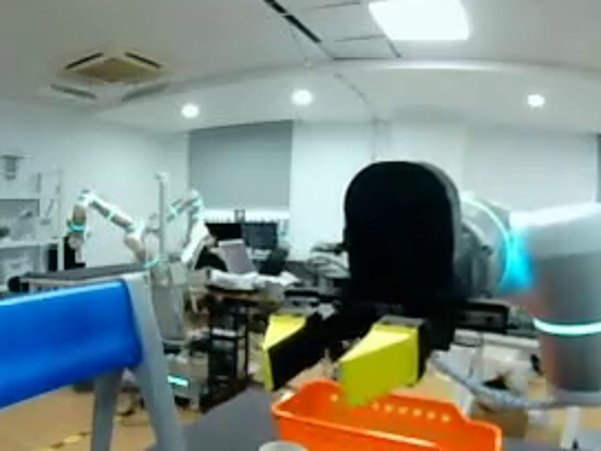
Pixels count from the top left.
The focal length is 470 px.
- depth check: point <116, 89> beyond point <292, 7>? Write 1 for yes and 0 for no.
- 1
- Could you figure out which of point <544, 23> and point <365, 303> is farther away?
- The more distant is point <544, 23>.
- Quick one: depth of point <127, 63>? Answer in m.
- 3.9 m, roughly.
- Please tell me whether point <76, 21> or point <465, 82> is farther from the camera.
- Farther: point <465, 82>
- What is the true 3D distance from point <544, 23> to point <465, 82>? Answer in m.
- Approximately 1.2 m.
